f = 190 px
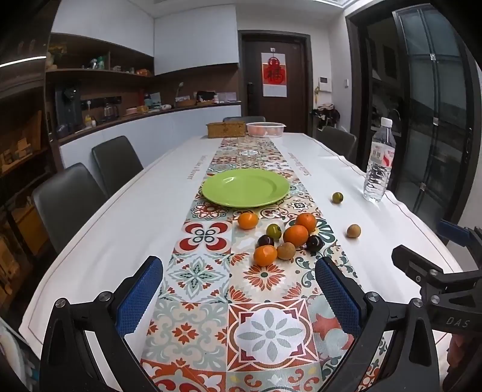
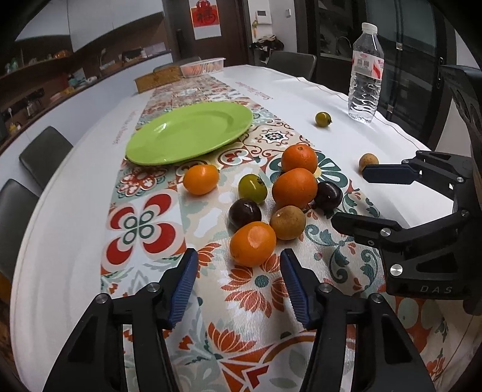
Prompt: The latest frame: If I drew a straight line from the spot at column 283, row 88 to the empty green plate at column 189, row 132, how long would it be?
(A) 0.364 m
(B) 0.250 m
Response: (A)

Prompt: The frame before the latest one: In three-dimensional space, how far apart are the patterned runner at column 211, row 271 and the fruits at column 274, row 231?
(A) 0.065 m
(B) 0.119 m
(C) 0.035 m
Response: (B)

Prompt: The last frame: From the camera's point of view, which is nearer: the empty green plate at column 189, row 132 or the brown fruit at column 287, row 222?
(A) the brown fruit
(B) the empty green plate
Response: (A)

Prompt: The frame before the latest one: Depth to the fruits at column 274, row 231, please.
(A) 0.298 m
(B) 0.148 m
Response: (A)

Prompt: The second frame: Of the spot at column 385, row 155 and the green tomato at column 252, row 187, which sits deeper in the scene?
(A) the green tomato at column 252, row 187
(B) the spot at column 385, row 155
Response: (B)

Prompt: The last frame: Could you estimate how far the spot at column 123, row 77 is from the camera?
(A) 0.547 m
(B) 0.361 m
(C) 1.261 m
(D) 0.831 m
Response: (C)

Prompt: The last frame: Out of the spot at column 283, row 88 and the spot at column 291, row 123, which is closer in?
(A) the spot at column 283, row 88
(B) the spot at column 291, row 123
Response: (B)

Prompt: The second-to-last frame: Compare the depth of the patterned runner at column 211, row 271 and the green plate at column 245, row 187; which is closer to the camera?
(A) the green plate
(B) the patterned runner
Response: (B)

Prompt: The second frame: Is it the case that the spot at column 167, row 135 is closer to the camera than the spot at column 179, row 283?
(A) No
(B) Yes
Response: (A)

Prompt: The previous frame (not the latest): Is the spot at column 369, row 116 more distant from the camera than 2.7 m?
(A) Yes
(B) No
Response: (B)

